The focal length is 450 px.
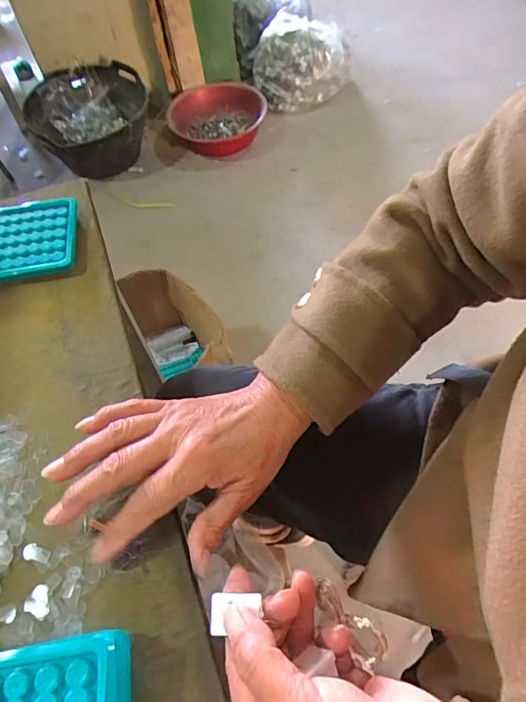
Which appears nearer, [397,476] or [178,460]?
[178,460]

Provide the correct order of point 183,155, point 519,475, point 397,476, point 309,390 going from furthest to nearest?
point 183,155 → point 397,476 → point 309,390 → point 519,475

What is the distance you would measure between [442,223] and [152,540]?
0.286m

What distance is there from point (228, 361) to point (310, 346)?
578mm

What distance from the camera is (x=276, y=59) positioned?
173.2 cm

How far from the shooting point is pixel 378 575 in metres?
0.348

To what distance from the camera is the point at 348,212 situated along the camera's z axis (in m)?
1.536

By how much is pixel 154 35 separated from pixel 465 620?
1.815 metres

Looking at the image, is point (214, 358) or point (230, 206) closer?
point (214, 358)

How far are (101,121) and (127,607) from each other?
1.737 metres

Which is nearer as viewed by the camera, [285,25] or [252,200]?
[252,200]

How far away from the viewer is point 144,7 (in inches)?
55.42

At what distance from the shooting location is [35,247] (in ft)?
1.376

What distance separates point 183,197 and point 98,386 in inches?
54.34

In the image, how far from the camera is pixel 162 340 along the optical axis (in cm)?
108.2

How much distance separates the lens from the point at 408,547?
1.091 feet

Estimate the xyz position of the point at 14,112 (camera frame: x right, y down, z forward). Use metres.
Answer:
(-0.889, -0.855, 1.626)

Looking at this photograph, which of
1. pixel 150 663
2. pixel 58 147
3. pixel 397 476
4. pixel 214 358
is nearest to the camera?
pixel 150 663

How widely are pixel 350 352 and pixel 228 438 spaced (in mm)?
103

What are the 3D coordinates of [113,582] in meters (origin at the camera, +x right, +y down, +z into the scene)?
(-0.091, 0.142, 0.278)

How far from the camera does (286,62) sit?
173.2cm

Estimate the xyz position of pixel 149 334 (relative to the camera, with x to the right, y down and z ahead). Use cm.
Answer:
(-27.3, -4.0, 109.8)

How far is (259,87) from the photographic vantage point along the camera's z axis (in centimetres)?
178.7
